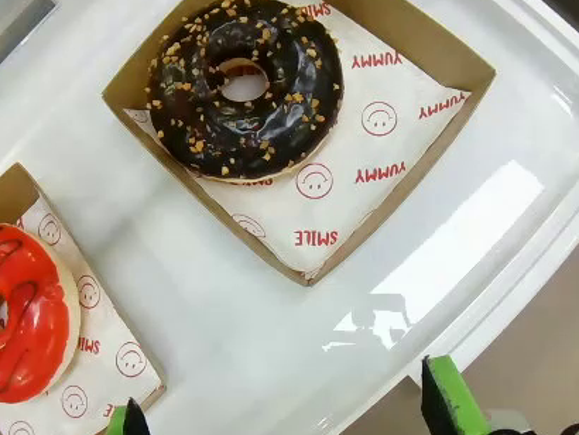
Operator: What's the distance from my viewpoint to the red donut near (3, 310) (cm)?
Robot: About 23.6 cm
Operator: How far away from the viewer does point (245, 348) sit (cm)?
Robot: About 24.1 cm
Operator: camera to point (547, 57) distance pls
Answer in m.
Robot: About 0.229 m
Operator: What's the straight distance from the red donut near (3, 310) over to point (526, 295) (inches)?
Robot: About 10.1 in
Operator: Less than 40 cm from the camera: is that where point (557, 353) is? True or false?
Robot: True
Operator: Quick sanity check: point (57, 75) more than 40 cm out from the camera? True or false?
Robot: False
